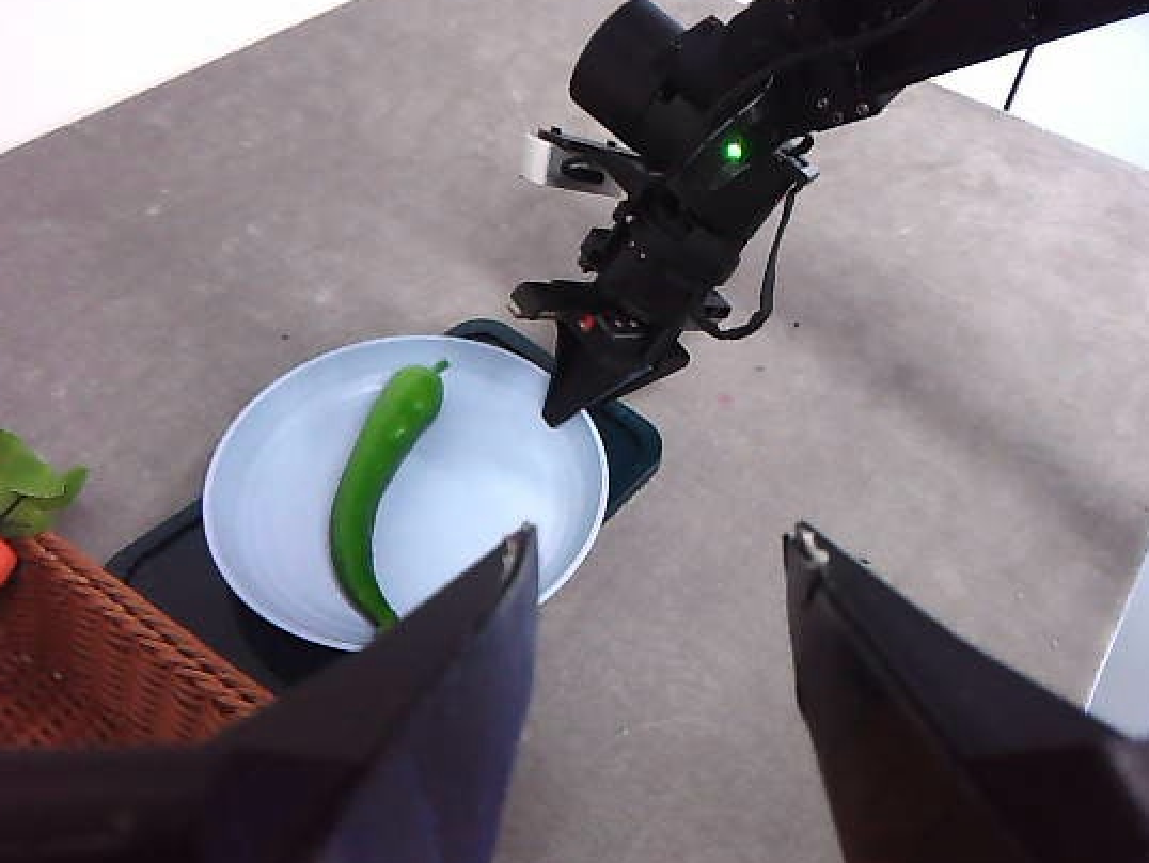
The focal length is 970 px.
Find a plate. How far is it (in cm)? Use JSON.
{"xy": [490, 468], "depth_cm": 54.9}
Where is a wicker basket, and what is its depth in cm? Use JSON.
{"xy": [73, 661], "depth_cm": 42.4}
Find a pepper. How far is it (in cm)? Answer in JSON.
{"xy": [404, 409], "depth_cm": 55.5}
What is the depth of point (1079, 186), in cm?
81.9
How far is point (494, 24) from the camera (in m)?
0.897
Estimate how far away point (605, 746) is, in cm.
44.9
